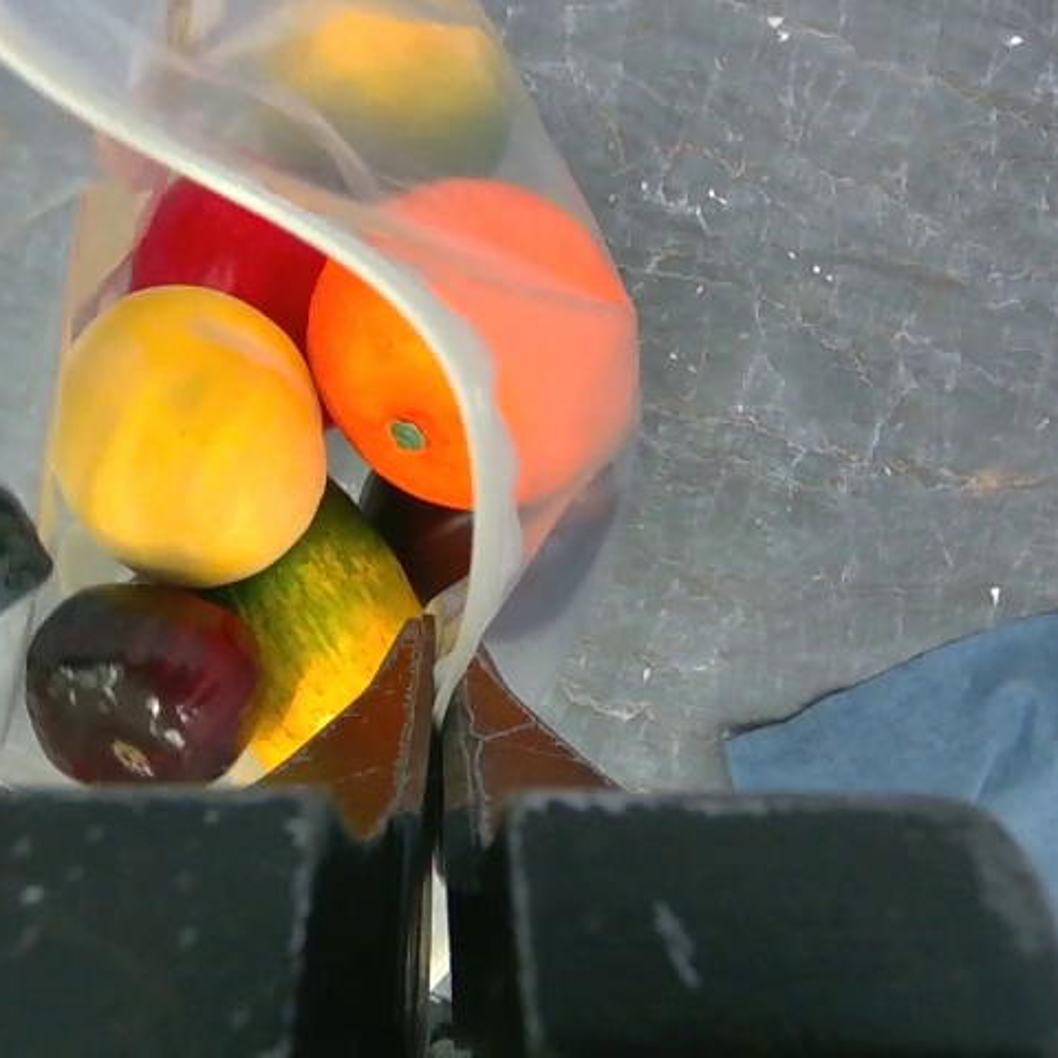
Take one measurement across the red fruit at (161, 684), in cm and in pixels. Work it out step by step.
Real size ≈ 4.5 cm
Endpoints: (27, 684), (256, 684)
Size in pixels = 256 - 27 = 229 px
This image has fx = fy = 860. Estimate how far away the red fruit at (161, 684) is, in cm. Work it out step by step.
Distance from the camera = focal length · real size / size in pixels = 860 · 4.5 / 229 = 16.9 cm
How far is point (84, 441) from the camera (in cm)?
16.8
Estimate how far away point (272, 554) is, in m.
0.184
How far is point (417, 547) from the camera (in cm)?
22.2
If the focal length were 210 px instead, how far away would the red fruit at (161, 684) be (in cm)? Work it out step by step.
Distance from the camera = focal length · real size / size in pixels = 210 · 4.5 / 229 = 4.1 cm
